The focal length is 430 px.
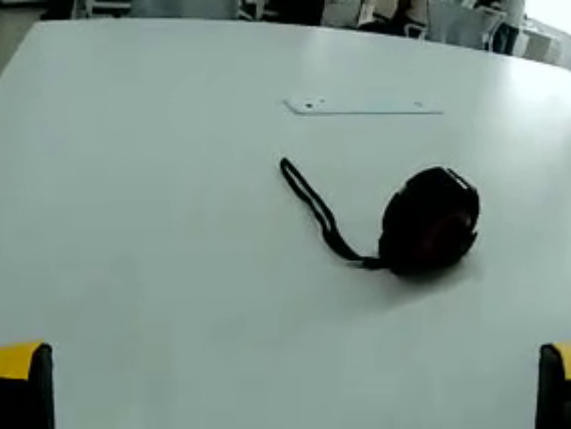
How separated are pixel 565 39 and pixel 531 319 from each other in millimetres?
6146

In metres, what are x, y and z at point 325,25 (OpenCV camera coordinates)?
(0.334, -1.623, 3.378)

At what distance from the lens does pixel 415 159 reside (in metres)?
0.544

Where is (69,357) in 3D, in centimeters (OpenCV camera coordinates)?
(-13.7, 9.5, 23.4)

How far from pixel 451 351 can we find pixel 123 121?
1.460 ft

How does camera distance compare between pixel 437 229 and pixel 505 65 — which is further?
pixel 505 65

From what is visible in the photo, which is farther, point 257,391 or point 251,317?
point 251,317

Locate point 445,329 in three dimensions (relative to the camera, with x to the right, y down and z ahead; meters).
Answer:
(0.122, 0.093, 0.306)

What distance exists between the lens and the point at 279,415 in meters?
0.233

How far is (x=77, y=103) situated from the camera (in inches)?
20.34

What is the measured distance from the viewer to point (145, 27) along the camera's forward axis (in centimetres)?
89.8

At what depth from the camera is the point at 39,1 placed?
4126 millimetres

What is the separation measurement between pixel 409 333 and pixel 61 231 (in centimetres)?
28.9

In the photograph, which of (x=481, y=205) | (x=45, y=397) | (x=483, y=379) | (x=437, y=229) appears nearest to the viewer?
(x=45, y=397)

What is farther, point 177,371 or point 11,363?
point 177,371

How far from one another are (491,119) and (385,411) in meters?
0.701

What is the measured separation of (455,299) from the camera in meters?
0.334

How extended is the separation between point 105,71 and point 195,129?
0.838 feet

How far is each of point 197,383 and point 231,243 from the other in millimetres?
137

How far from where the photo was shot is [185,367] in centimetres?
24.9

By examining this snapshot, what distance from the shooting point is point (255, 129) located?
0.538m

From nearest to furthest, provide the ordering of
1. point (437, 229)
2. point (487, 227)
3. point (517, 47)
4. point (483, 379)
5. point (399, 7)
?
point (483, 379), point (437, 229), point (487, 227), point (399, 7), point (517, 47)

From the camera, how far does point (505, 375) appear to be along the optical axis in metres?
0.271
